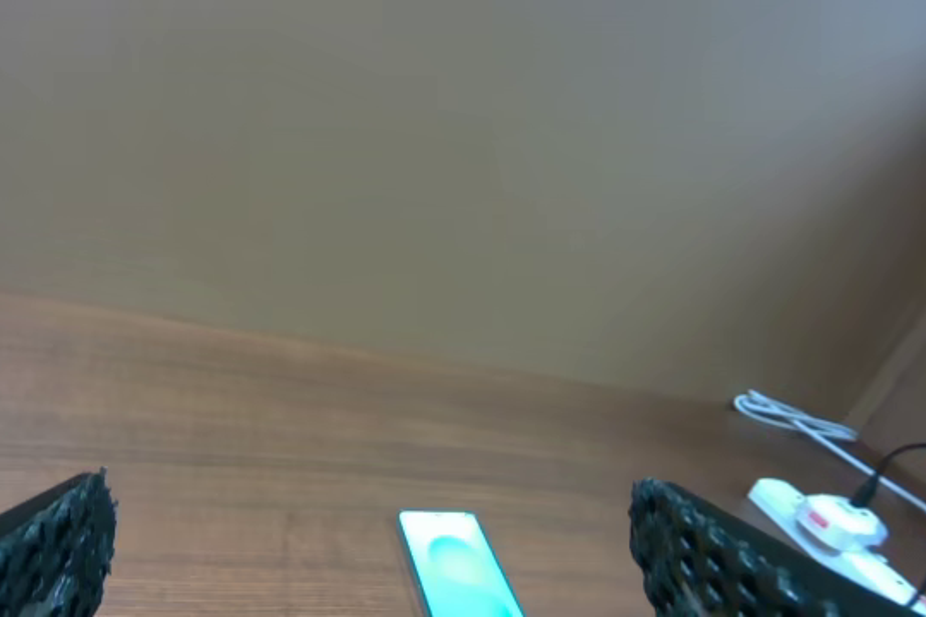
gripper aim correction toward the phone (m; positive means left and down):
[-0.055, 0.270]
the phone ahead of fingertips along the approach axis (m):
0.200
